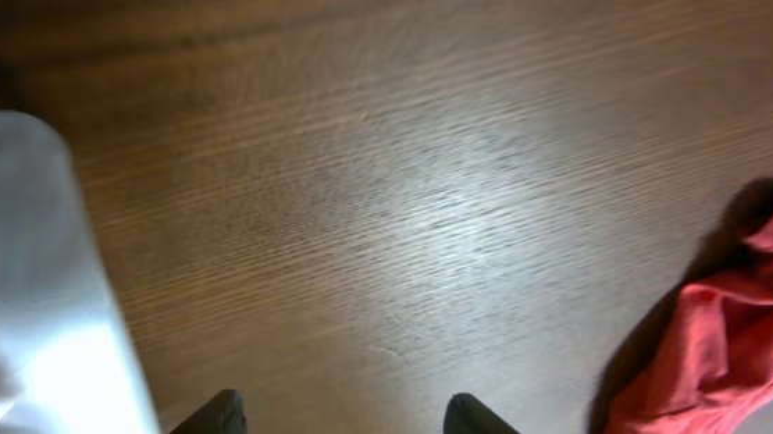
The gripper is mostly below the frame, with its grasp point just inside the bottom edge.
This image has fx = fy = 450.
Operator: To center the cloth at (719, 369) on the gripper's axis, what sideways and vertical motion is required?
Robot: 0.183 m to the right and 0.073 m down
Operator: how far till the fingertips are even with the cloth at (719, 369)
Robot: 0.104 m
